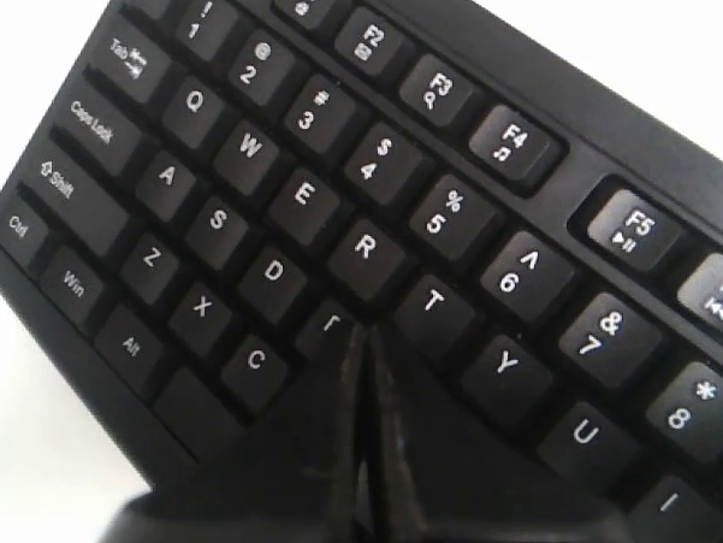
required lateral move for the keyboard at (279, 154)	Left
